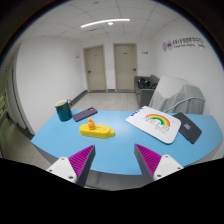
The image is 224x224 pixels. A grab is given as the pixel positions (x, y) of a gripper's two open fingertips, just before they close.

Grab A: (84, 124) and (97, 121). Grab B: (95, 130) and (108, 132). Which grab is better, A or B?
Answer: A

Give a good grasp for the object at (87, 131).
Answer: [[85, 122], [99, 123]]

